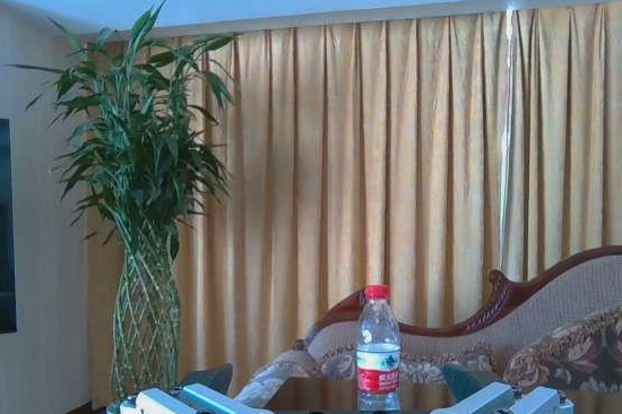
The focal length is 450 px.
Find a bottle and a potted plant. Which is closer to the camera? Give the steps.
Bottle: pixel (378, 345), depth ≈ 61.2 cm
Potted plant: pixel (149, 170), depth ≈ 193.6 cm
Depths: 61.2 < 193.6
Closer: bottle
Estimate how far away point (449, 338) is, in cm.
192.8
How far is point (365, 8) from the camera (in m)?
2.255
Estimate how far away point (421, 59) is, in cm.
247.0
